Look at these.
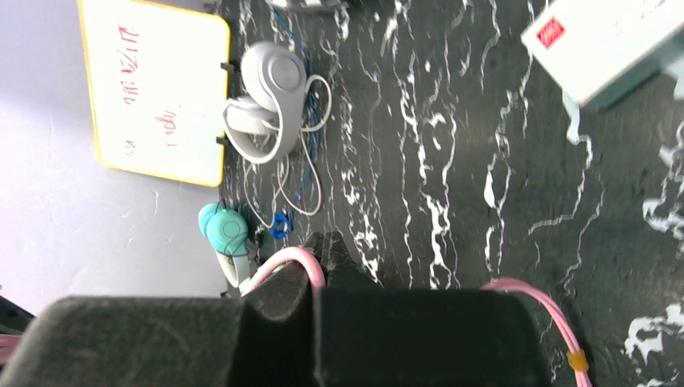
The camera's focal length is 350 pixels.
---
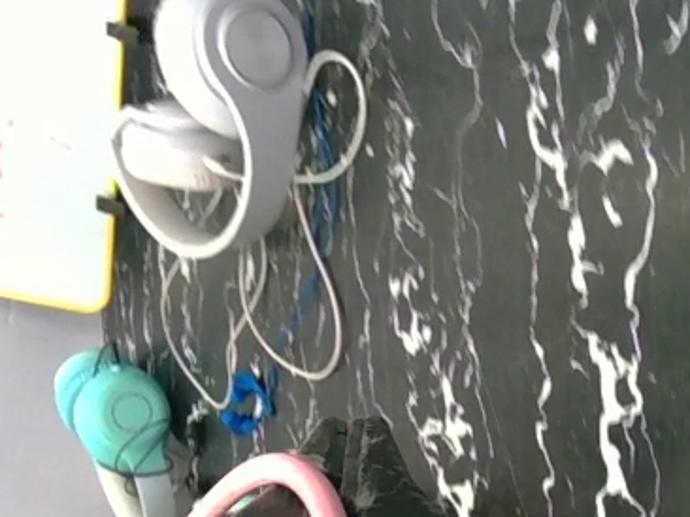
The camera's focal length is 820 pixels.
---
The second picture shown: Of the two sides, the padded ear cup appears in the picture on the left.
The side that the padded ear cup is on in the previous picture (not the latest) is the left.
